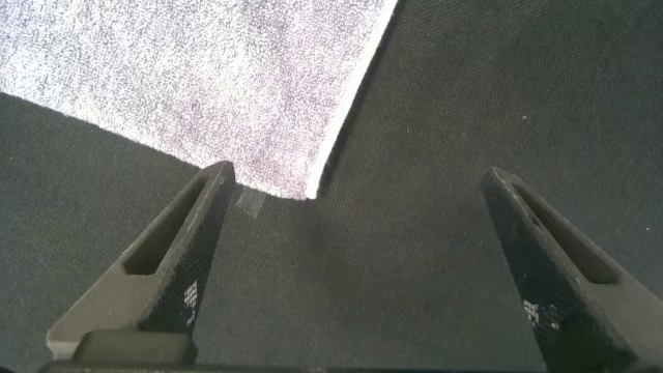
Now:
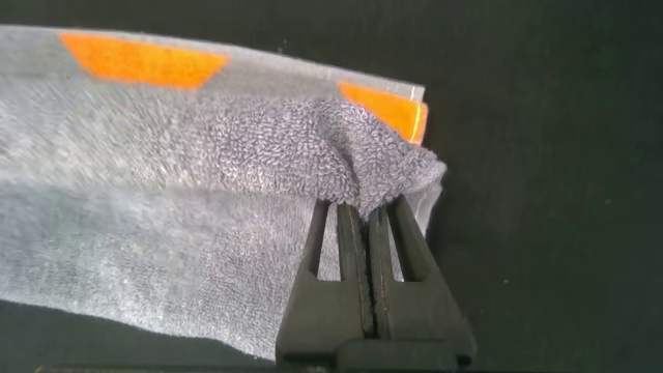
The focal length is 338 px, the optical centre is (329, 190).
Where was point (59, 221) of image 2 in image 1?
out of view
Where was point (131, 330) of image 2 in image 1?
out of view
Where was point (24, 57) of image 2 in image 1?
out of view
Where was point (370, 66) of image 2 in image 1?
out of view
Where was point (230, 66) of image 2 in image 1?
out of view
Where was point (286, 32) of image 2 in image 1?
out of view
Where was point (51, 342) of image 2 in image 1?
out of view
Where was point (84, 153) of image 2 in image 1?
out of view
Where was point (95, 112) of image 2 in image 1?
out of view
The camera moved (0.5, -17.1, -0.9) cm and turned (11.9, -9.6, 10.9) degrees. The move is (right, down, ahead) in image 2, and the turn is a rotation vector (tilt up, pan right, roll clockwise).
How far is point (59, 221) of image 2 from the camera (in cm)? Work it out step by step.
Same point in image 1: out of view, so can't triangulate
Depth by eye ≈ 17.1 cm
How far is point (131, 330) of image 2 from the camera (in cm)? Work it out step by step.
Same point in image 1: out of view, so can't triangulate
Depth by eye ≈ 18.8 cm
